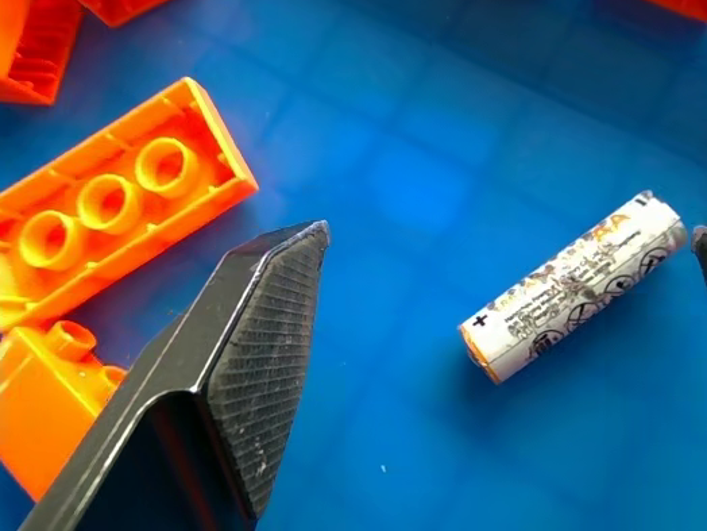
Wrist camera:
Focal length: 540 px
Checking the blue bin @ (463, 115) against the battery @ (510, 331), the farther from the camera turns out to be the blue bin.
To fit around the battery @ (510, 331), the fingers should spread 13mm.
In the real world, the longest dimension of the battery @ (510, 331) is about 48mm.
